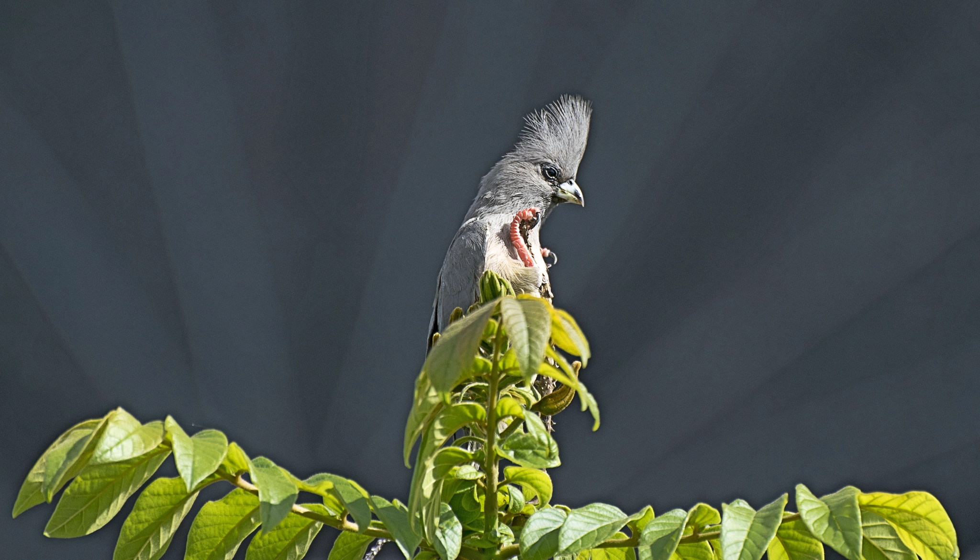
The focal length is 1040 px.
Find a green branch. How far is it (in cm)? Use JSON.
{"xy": [315, 515], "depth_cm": 54.8}
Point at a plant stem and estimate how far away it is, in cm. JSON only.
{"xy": [491, 438], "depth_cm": 53.2}
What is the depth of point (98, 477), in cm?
53.2
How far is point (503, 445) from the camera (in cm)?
53.3
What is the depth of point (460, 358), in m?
0.494
